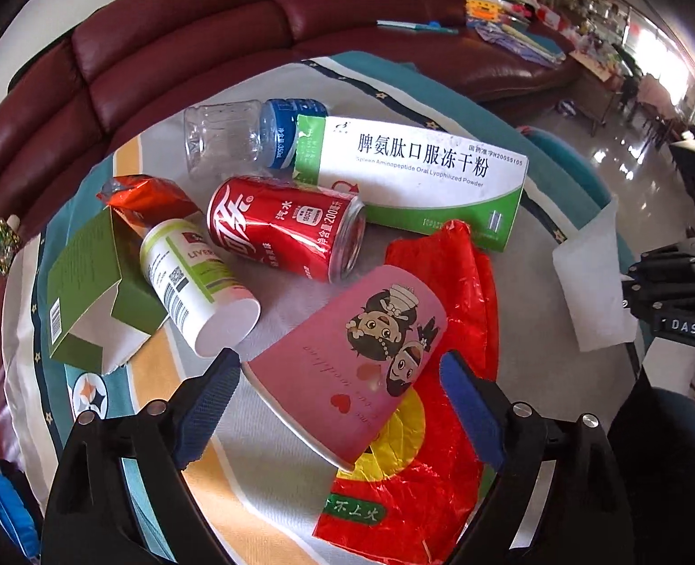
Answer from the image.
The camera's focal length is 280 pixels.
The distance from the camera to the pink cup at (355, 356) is 10.2 cm.
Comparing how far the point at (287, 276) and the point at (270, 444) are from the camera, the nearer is the point at (270, 444).
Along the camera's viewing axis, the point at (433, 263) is 15.9 cm out.
